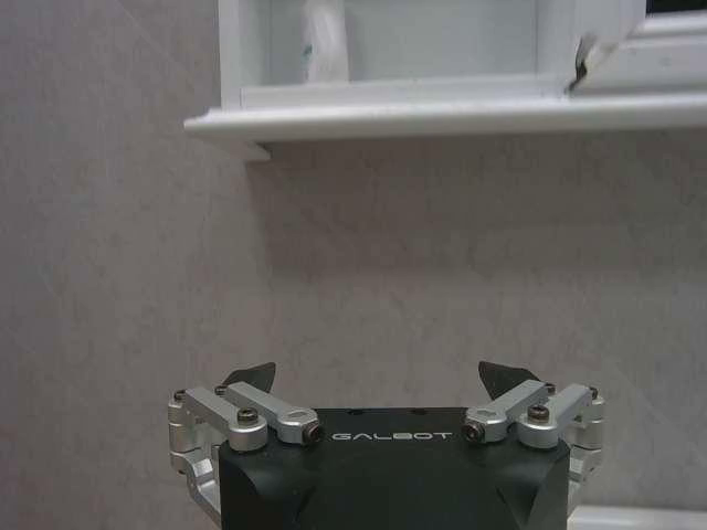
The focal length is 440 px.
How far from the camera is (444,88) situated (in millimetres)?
335

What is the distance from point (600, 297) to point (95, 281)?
21.47 inches

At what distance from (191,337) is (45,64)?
0.344 meters

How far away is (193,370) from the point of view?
48.8cm

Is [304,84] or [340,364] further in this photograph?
[340,364]

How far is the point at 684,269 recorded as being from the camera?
0.420 m

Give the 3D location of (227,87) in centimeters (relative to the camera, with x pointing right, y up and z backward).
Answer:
(-10.6, 15.2, -35.6)

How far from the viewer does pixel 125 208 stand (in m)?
0.482

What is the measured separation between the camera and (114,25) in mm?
466

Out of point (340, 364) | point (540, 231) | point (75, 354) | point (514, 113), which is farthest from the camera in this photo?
point (75, 354)

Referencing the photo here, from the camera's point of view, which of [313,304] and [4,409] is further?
[4,409]

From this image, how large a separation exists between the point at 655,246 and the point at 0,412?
756 mm

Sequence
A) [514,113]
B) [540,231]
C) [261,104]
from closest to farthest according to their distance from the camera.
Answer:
1. [514,113]
2. [261,104]
3. [540,231]

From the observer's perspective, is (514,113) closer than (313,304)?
Yes

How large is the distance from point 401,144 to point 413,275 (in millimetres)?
135

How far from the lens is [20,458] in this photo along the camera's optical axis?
1.720 feet

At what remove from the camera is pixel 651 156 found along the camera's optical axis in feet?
1.360

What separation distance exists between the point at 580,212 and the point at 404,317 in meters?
0.203

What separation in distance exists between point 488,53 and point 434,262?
0.696 feet

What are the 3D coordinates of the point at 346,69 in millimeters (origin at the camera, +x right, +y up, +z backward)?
(-8, 177, -377)

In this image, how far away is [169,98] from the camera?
0.466 metres

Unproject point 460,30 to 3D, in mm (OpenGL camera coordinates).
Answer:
(104, 238, -424)

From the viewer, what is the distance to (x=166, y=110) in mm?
467
